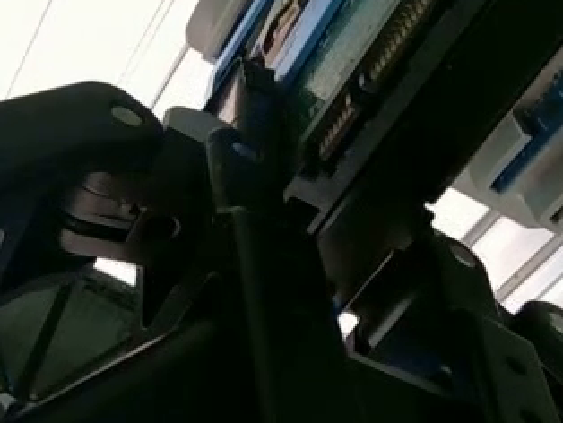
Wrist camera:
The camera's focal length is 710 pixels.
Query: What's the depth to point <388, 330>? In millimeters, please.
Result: 123 millimeters
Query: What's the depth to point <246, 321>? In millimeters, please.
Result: 80 millimeters
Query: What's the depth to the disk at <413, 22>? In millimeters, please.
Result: 112 millimeters
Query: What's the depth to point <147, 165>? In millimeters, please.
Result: 110 millimeters
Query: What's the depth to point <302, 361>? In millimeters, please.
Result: 78 millimeters
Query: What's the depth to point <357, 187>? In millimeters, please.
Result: 123 millimeters
